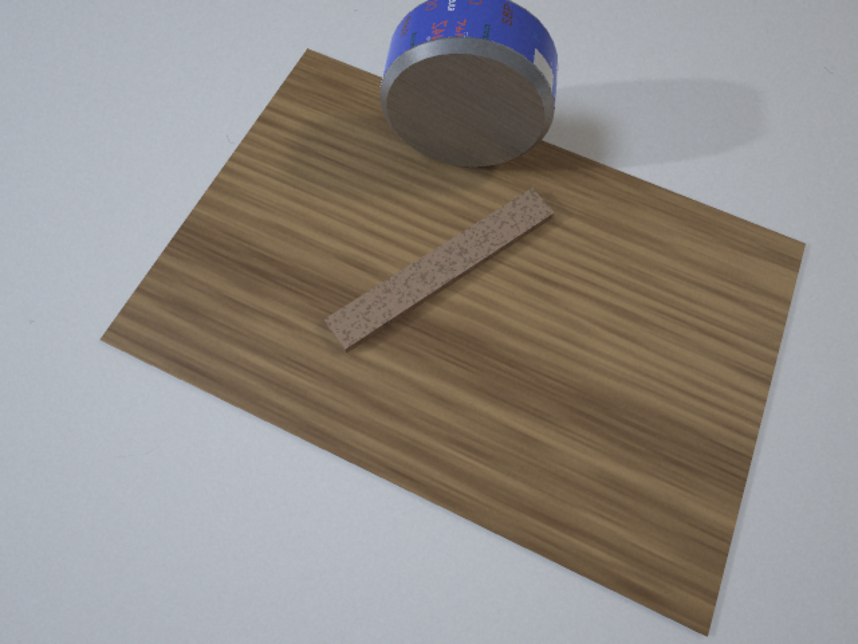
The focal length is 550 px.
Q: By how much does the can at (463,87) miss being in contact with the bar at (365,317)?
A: 1.8 centimetres
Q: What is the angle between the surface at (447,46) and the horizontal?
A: 46°
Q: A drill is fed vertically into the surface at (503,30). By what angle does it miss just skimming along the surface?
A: 75°
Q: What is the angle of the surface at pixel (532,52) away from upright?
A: 53°
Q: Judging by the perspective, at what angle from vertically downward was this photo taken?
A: 20°
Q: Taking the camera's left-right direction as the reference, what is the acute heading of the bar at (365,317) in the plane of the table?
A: 36°
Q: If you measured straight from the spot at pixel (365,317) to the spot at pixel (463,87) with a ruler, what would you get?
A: 11.5 centimetres
